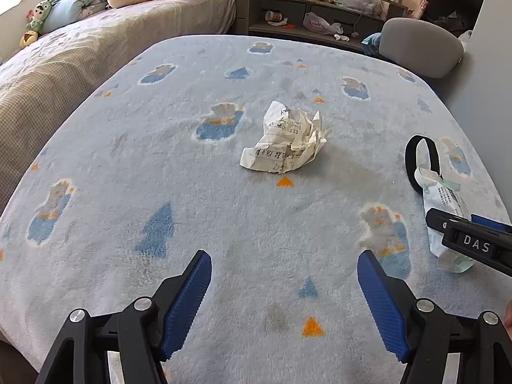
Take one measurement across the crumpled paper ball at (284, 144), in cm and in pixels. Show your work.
True size ≈ 6.3 cm
Edges: (277, 173), (293, 112)
Apparent size = √((293 - 277)² + (173 - 112)²) = 63 px
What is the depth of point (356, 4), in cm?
113.3
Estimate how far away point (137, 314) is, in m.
0.065
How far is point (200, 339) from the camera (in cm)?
13.8
